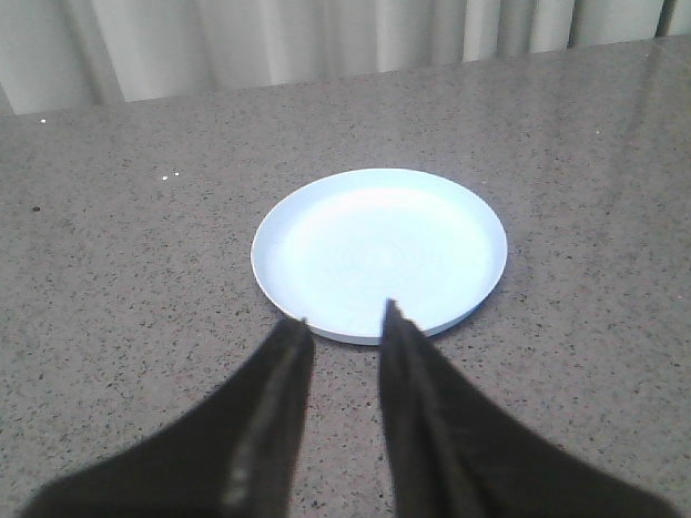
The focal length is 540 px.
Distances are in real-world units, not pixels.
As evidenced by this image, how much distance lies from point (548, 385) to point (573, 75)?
1.389 feet

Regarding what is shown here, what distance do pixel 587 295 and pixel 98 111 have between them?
56.7cm

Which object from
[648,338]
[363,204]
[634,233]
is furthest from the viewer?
[363,204]

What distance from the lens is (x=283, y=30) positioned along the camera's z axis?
0.62m

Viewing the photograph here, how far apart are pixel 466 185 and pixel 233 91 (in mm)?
332

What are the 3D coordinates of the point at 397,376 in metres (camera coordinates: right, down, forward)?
(0.010, 0.022, 0.104)

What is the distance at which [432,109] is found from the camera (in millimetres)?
580

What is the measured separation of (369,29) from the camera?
640 millimetres

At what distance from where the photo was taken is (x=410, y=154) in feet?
1.70

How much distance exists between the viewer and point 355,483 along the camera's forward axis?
0.29 metres

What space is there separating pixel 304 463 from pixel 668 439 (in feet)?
0.62

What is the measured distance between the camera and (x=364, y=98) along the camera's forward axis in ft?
2.00

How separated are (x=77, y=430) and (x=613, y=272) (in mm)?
356

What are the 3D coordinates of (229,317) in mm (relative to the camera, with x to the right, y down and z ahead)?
(-81, 41, 380)

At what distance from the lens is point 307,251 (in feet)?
1.40

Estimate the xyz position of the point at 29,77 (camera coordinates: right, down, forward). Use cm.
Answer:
(-36.5, -21.0, 62.5)

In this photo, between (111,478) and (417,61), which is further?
(417,61)

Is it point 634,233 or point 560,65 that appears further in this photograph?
point 560,65

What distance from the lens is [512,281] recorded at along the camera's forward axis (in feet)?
1.26

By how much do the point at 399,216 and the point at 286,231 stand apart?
94 mm

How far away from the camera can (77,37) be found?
0.62 m

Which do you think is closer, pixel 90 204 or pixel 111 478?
pixel 111 478

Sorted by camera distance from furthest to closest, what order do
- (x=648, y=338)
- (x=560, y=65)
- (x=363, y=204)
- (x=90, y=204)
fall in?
(x=560, y=65)
(x=90, y=204)
(x=363, y=204)
(x=648, y=338)
